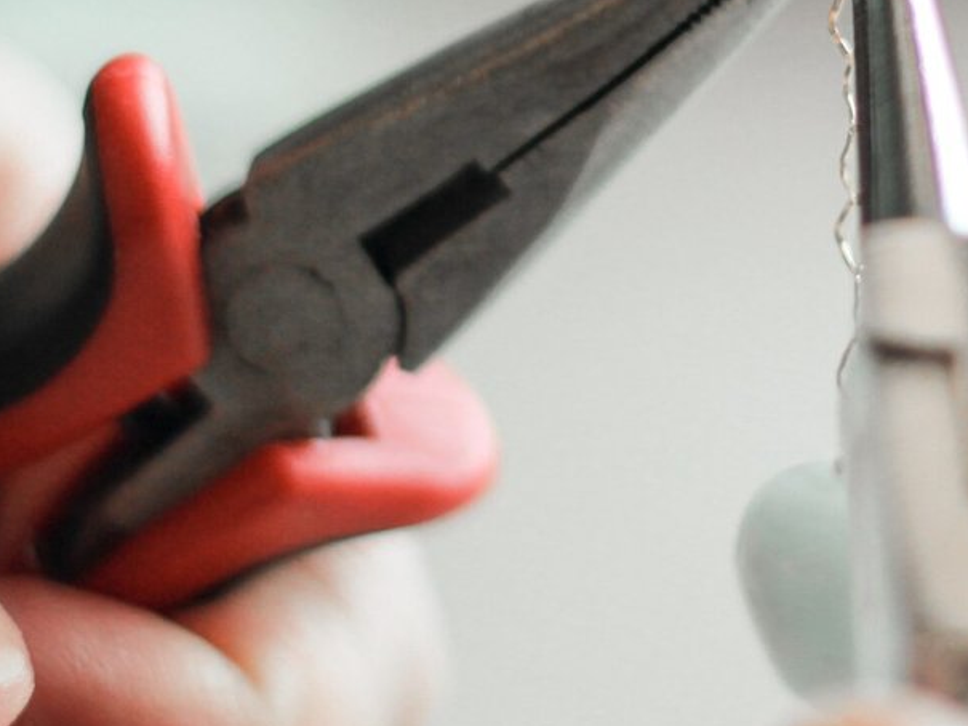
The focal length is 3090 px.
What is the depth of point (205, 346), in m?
0.217
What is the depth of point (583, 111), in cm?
21.0
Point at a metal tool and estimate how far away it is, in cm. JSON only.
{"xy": [951, 387], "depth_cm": 17.3}
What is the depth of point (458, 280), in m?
0.218
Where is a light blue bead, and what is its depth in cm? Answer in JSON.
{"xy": [802, 576], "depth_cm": 20.2}
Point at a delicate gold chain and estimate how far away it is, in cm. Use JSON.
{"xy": [845, 149], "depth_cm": 21.4}
